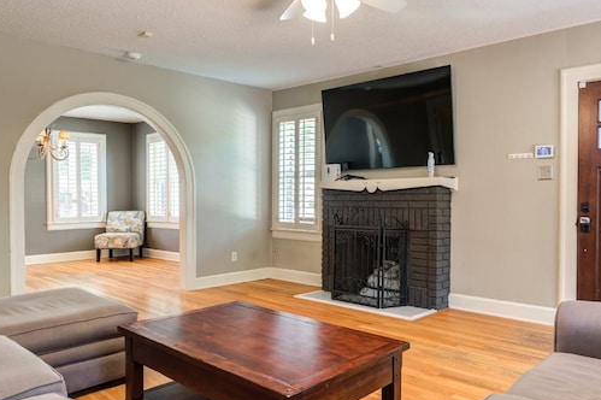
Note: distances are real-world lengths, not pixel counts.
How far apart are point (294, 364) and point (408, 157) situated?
341cm

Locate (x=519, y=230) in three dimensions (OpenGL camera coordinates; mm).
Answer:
(1996, -280, -4079)

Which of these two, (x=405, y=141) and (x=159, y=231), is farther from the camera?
(x=159, y=231)

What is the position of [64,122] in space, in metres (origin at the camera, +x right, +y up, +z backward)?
(-4.12, 1.37, -8.31)

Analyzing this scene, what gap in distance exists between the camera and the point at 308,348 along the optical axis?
79.4 inches

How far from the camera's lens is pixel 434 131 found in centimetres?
460

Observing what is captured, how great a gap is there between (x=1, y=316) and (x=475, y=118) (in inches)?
157

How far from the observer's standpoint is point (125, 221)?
341 inches

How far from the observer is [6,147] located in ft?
14.1

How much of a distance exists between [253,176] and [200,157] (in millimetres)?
841

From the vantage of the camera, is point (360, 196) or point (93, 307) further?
point (360, 196)

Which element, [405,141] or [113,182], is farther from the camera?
[113,182]

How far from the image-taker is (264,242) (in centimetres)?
637

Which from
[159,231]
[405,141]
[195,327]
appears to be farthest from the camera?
[159,231]

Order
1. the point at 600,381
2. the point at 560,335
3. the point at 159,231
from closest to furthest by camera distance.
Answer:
the point at 600,381, the point at 560,335, the point at 159,231

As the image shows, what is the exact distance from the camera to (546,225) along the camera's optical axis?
3.91m

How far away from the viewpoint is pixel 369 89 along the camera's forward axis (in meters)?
5.12

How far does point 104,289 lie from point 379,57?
4.19m

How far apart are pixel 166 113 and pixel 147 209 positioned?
3.86 m

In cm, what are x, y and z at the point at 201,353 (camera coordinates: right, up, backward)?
(-41, -64, -198)

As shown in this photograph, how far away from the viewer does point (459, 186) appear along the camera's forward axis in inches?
177

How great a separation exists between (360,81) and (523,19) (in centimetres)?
204

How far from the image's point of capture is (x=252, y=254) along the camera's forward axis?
6.24 meters
